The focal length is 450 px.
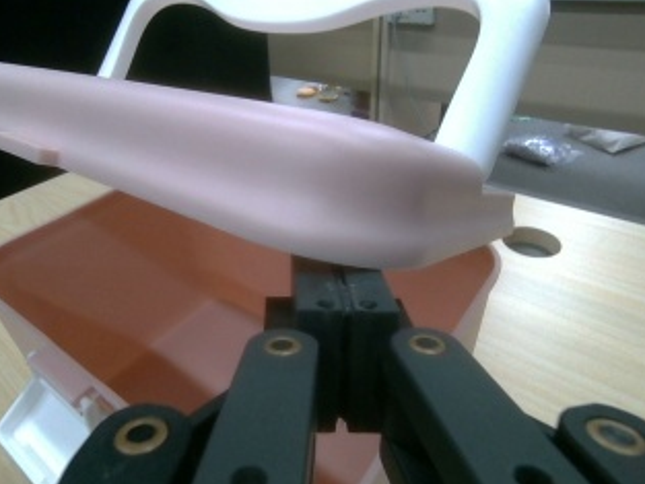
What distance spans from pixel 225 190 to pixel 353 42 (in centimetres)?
170.1

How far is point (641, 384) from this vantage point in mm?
298

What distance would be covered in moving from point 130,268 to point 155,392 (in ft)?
0.273

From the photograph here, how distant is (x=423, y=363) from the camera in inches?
2.64

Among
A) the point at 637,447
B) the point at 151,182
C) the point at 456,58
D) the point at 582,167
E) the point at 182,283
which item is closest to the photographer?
the point at 637,447

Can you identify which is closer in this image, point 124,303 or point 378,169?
point 378,169

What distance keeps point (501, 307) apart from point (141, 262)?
0.268m

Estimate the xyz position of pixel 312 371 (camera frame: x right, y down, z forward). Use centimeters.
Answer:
(-0.2, 1.8, 6.4)

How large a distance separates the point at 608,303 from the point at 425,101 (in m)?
1.368

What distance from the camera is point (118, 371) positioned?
0.296 m

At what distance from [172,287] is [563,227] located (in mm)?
362

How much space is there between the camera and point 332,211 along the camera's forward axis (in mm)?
77

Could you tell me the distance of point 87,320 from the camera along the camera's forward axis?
26.8 centimetres

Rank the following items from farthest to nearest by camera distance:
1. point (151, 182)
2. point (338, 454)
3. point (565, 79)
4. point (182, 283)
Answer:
point (565, 79) → point (182, 283) → point (338, 454) → point (151, 182)

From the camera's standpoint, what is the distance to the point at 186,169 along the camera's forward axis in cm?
9.0

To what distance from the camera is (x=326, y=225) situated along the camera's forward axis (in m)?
0.077

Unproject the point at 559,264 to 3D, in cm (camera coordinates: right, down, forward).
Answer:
(20.0, 1.9, 39.7)

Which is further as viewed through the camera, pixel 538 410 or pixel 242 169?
pixel 538 410

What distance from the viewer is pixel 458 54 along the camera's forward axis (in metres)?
1.456

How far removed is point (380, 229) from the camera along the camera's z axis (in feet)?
0.258

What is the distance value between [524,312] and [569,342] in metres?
0.037

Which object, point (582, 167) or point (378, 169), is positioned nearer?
point (378, 169)

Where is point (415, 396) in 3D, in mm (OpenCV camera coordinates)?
(13, 21, 62)
